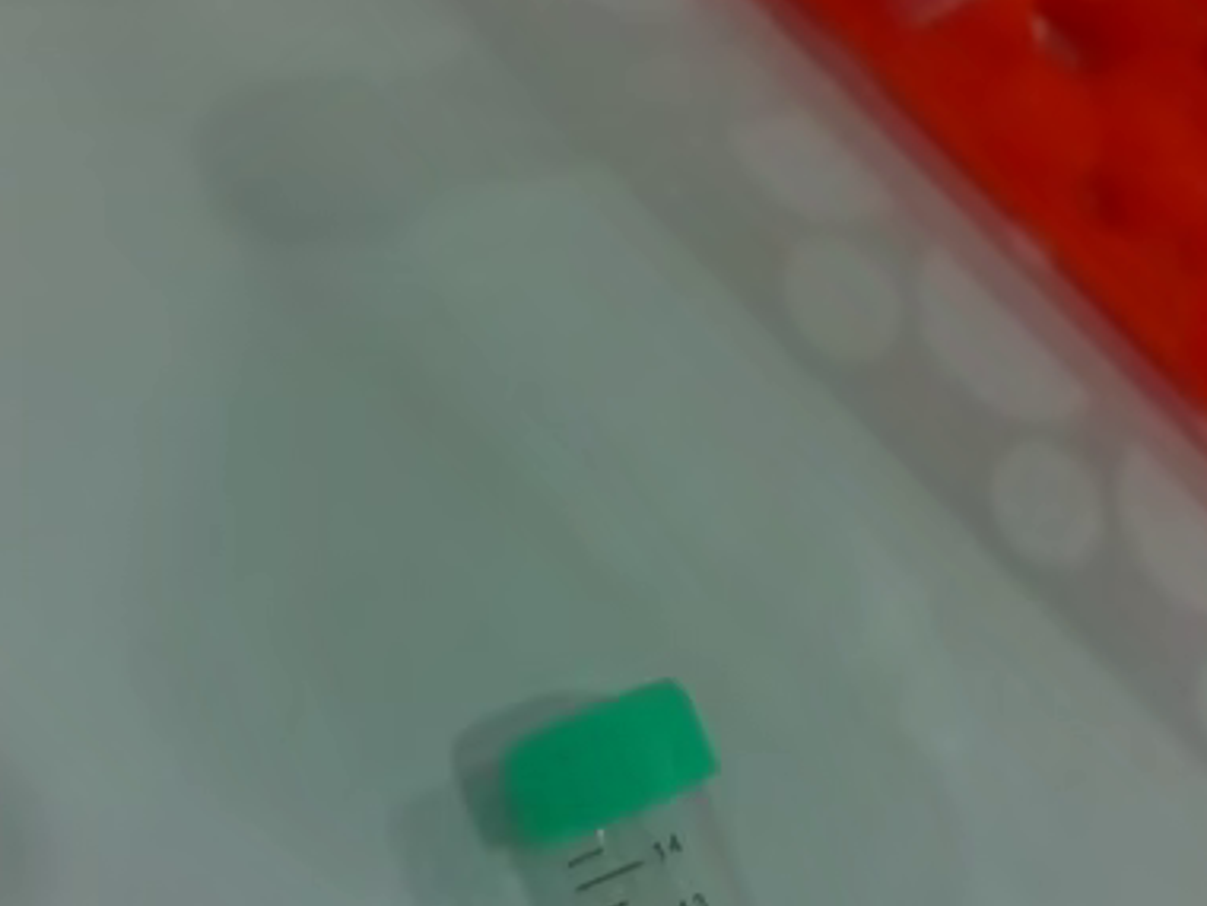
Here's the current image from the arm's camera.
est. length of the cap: 2 cm
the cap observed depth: 19 cm
